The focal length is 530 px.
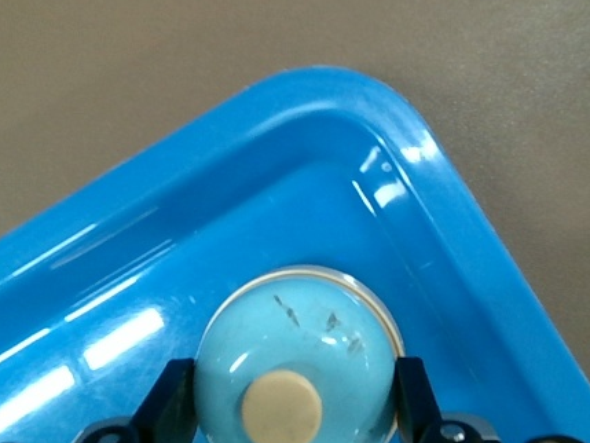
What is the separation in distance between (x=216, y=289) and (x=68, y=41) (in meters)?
0.107

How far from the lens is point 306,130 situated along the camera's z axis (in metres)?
0.159

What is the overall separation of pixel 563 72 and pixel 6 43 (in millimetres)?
202

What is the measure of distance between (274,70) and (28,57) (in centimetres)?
9.3

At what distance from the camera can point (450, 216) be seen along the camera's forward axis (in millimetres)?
147

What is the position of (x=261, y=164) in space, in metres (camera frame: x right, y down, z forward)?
(-0.010, -0.018, 0.168)

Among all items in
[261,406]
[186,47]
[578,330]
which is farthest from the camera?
[186,47]

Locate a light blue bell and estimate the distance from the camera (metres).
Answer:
(292, 384), 0.136 metres

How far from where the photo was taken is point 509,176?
0.574 ft

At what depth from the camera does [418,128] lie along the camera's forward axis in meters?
0.149

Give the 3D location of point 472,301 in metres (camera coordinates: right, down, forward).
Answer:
(0.050, 0.023, 0.148)

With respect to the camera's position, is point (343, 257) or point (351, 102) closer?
point (351, 102)

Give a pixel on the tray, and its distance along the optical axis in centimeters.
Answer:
(464, 213), 14.7 centimeters

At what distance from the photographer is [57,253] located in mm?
159

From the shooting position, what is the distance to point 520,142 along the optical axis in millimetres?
175

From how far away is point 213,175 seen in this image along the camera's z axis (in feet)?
0.528

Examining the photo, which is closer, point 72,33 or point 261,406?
point 261,406

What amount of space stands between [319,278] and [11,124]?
0.129m

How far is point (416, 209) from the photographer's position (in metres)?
0.152
